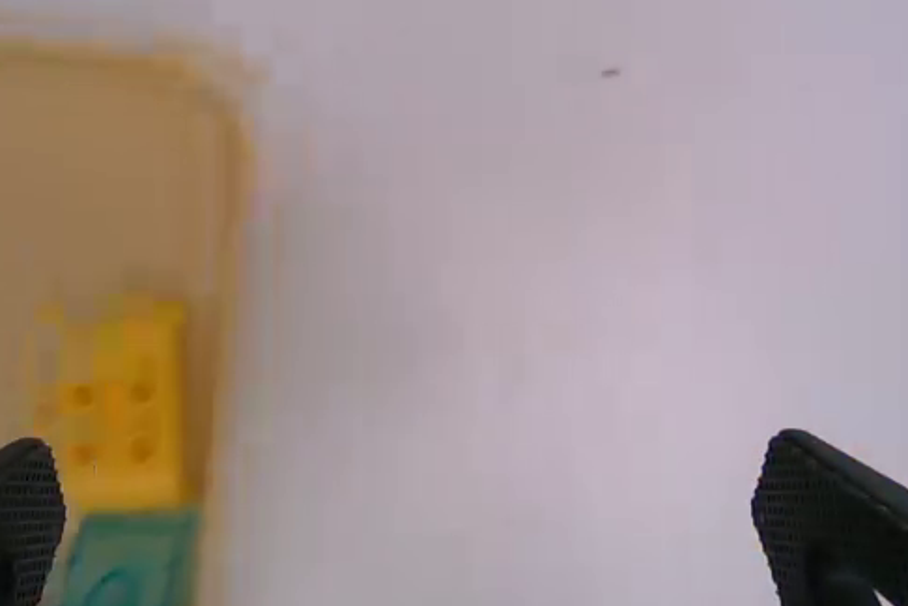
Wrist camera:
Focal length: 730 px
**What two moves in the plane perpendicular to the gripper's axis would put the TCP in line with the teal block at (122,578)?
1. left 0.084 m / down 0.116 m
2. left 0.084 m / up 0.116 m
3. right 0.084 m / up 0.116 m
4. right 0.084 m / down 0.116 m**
1. left 0.084 m / down 0.116 m

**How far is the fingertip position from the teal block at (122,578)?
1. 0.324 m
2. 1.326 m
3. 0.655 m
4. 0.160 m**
4. 0.160 m

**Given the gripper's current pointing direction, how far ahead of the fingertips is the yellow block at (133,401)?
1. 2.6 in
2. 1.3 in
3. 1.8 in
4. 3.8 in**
4. 3.8 in

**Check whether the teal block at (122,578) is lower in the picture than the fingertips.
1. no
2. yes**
2. yes

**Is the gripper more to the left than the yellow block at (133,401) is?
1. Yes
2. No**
2. No

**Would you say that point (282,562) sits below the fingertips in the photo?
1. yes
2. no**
1. yes

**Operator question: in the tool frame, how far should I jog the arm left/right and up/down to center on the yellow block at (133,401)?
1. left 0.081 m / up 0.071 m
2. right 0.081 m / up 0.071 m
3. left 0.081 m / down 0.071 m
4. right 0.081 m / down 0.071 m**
3. left 0.081 m / down 0.071 m

